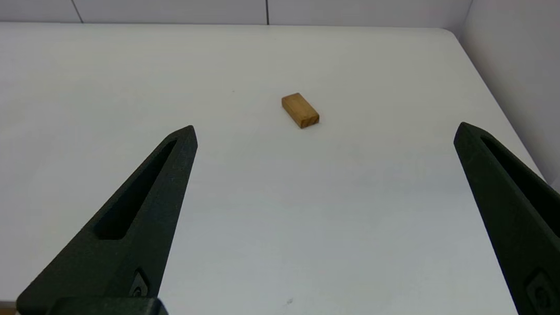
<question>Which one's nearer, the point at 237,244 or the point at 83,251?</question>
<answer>the point at 83,251</answer>
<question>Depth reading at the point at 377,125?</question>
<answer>452 mm</answer>
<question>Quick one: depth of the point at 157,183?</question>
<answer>94 mm</answer>
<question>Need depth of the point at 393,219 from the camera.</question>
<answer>346 mm</answer>
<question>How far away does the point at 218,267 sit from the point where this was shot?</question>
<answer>315 mm</answer>
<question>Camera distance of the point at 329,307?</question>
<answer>285 mm</answer>
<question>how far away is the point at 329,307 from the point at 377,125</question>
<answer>257 mm</answer>
